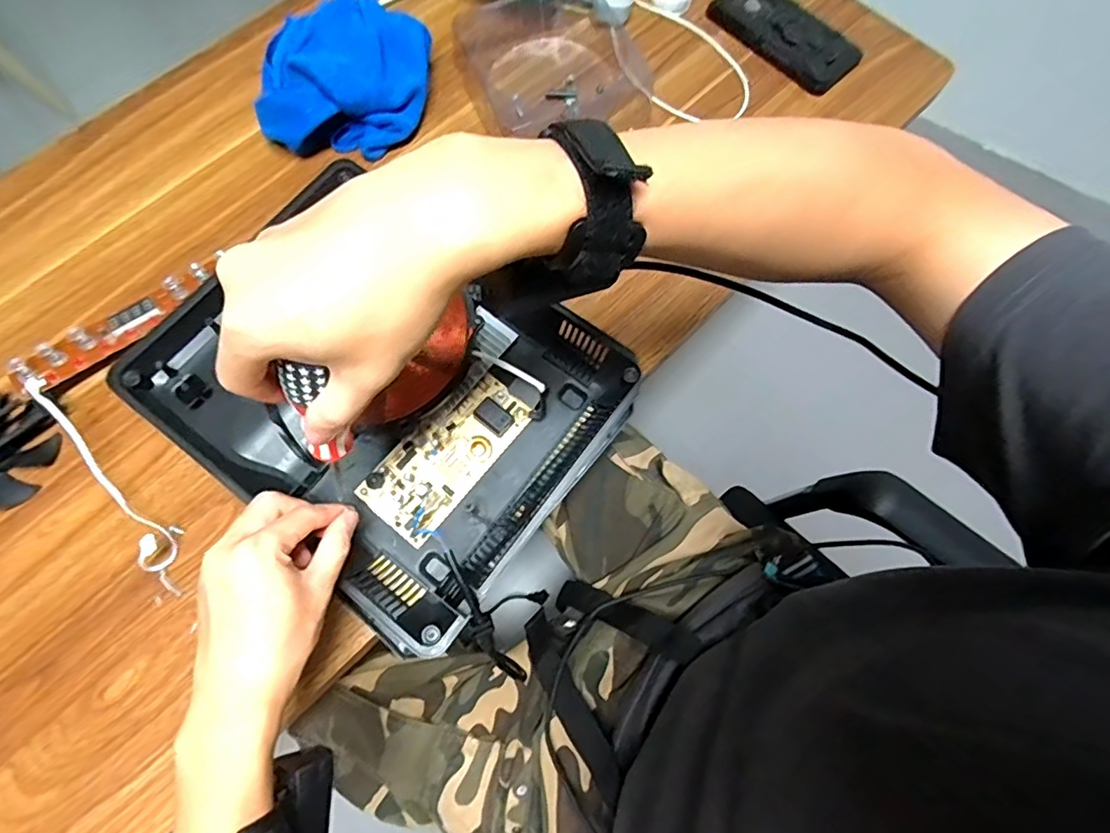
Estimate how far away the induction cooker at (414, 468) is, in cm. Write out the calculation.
Opposite edges: (201, 285), (504, 568)
True size ~ 34.3 cm
Size in pixels = sqrt((504 - 201)**2 + (568 - 285)**2) = 415 px
Focal length ~ 560 px
Depth = focal length * true size / size in pixels = 560 * 34.3 / 415 = 46.3 cm
